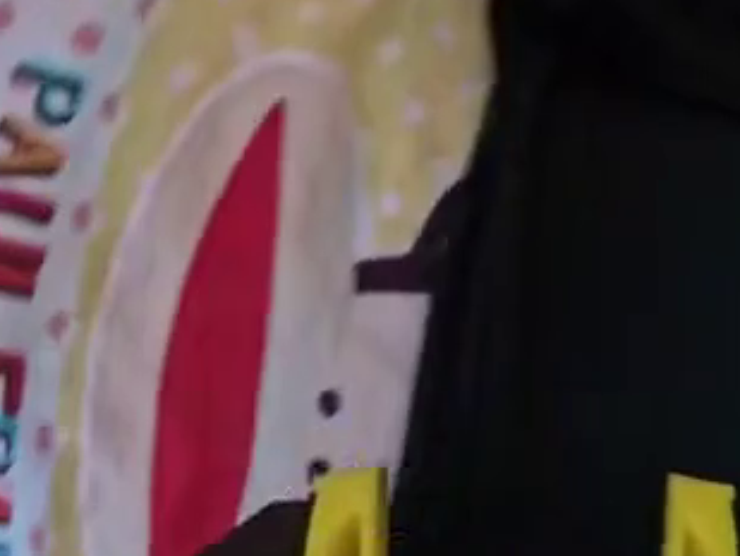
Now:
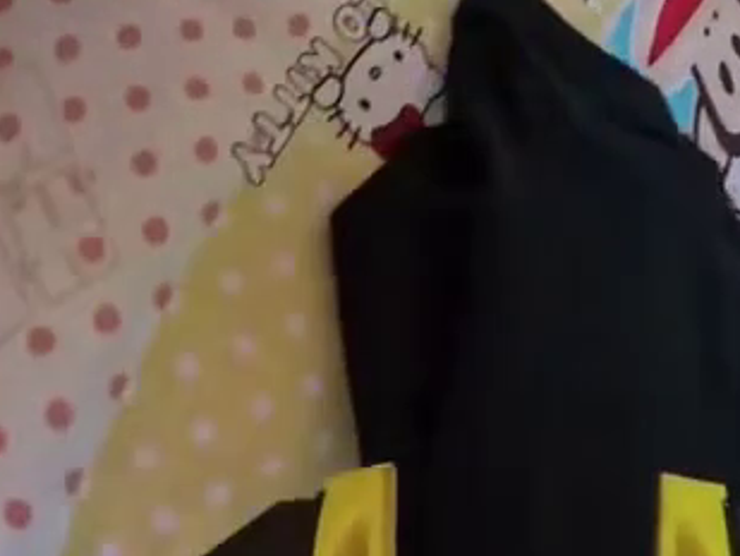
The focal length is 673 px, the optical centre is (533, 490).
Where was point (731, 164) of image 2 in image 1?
out of view
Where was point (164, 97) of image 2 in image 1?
out of view
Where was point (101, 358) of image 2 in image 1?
out of view
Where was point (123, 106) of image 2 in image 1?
out of view
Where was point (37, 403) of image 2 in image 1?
out of view
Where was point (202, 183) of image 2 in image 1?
out of view
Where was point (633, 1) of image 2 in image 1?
out of view
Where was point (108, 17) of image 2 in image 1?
out of view
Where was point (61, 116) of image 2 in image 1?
out of view
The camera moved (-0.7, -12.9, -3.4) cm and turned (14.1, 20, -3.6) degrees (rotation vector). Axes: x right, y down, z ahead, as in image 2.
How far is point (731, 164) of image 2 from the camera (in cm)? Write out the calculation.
In image 1: out of view, so can't triangulate
Depth ≈ 41.6 cm
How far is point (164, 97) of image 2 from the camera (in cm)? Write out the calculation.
In image 1: out of view, so can't triangulate
Depth ≈ 16.3 cm
